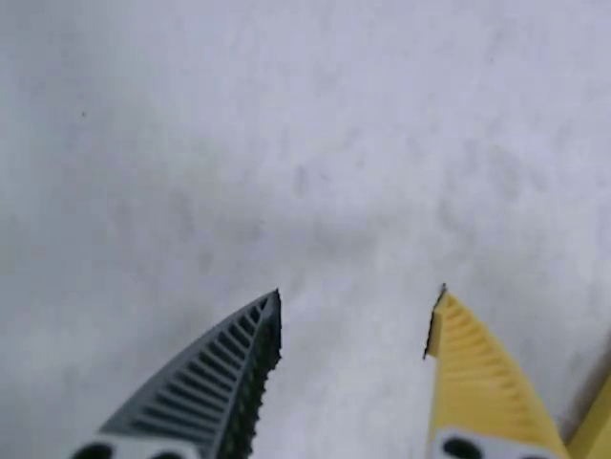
Roughly how much farther back than pixel (115, 439) is pixel (584, 94)?
Options: 4.4 cm | 7.7 cm
Answer: 7.7 cm
distance camera pixel (223, 231)
Options: 24.7 cm | 41.3 cm | 8.8 cm | 14.8 cm
Answer: 14.8 cm
Depth reading at pixel (217, 214)?
Options: 8.7 cm | 14.8 cm | 25.2 cm | 5.1 cm
Answer: 14.8 cm
Work out how far pixel (115, 439) is from pixel (584, 94).
Options: 17.5 cm | 31.2 cm
Answer: 17.5 cm
How far from the camera would you say pixel (22, 23) is?
Options: 15.1 cm | 26.8 cm
Answer: 15.1 cm
